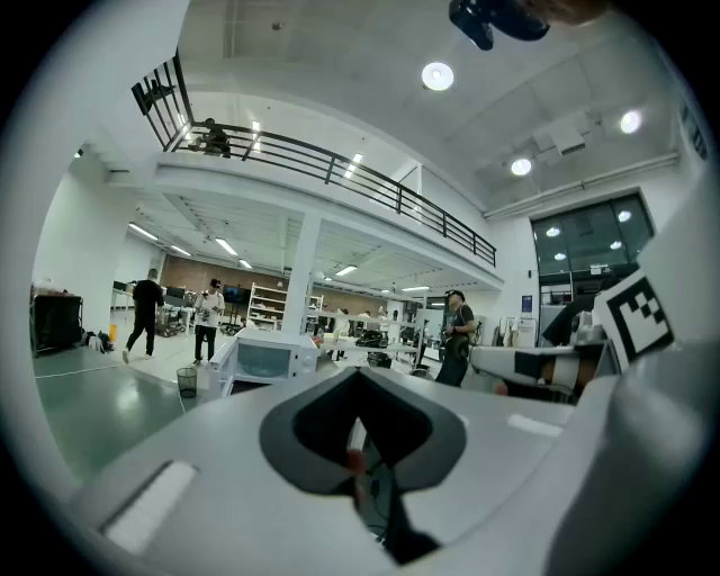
[request] Tell me how far it is between the point at (430,192) and the point at (313,191). Give it in cm. Leave out the unit.
[reply] 279
[request] What depth does the camera see the point at (240,215) at? Give it in cm. Leave out the unit.
[reply] 248
[request] Camera distance of the point at (302,207)? Give it in cm. Leave out the unit.
[reply] 186
[request] Compute the depth difference, the point at (343,332) minus the point at (313,191). Give it in cm. Leave out the unit.
[reply] 275
